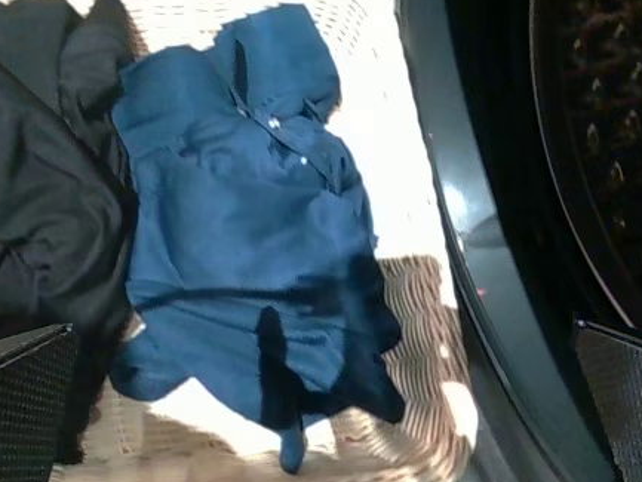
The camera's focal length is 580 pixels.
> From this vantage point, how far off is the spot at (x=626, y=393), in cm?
9.9 cm.
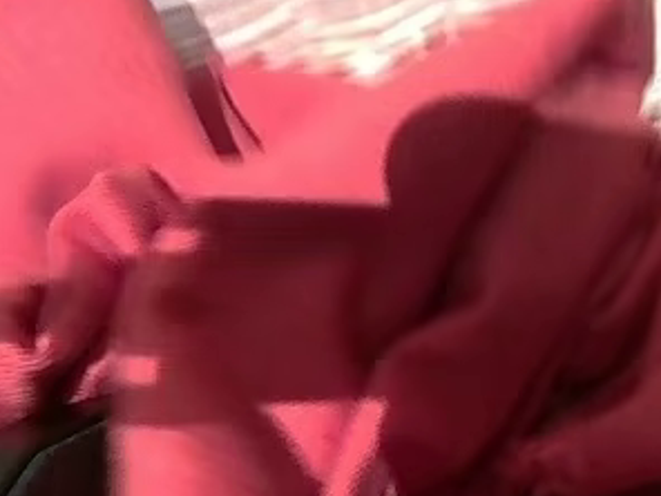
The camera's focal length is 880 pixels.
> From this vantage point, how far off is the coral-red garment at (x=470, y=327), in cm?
9.7 cm.
